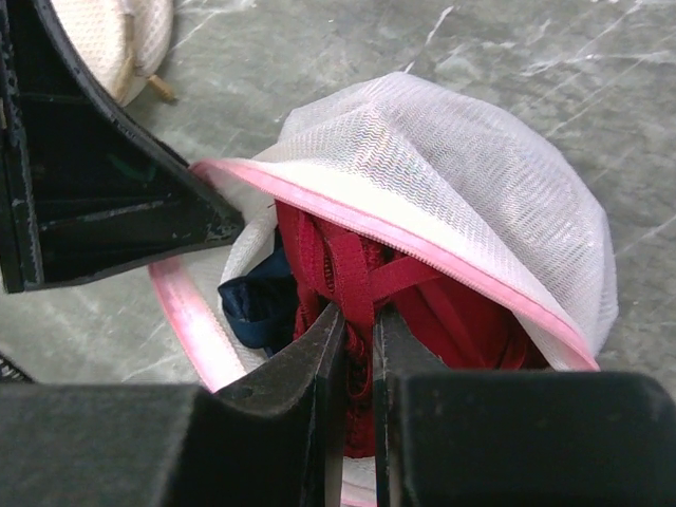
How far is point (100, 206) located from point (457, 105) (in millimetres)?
130

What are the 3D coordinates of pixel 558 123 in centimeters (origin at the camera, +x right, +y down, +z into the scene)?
(12.1, -7.2, 24.1)

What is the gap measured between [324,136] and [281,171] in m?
0.019

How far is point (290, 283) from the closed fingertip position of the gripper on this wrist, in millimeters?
42

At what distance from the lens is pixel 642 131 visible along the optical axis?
0.231 metres

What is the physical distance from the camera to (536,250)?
152 mm

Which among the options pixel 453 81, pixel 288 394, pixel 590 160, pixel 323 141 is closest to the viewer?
pixel 288 394

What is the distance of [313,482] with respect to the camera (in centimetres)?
8.0

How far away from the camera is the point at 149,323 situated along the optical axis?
27.4cm

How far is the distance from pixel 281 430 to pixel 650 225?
242 mm

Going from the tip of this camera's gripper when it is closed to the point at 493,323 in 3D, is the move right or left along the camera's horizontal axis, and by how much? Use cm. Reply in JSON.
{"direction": "right", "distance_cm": 4.6}

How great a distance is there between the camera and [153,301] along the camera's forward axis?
27.4 centimetres

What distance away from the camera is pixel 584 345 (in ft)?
0.439

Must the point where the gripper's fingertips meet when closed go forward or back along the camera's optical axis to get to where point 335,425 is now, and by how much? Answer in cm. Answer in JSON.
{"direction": "back", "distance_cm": 4.1}

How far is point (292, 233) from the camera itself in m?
0.159

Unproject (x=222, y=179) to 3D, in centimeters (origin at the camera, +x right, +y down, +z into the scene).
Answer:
(-4.6, -3.0, 19.0)

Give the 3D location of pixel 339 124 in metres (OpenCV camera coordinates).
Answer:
(0.001, -0.042, 0.149)

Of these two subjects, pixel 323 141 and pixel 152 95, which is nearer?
pixel 323 141

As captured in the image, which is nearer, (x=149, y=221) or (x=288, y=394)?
(x=288, y=394)

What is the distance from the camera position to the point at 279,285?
18.0 cm

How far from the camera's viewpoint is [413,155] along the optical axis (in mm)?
137

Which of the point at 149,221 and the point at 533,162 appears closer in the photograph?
the point at 533,162

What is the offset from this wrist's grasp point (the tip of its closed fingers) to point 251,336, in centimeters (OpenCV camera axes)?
(-4.0, 1.2, 2.2)

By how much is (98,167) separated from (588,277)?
0.171 m

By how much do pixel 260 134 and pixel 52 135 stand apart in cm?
14.0

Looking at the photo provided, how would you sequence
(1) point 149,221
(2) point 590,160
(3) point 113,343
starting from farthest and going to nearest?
(3) point 113,343, (2) point 590,160, (1) point 149,221

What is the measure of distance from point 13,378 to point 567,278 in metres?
0.307
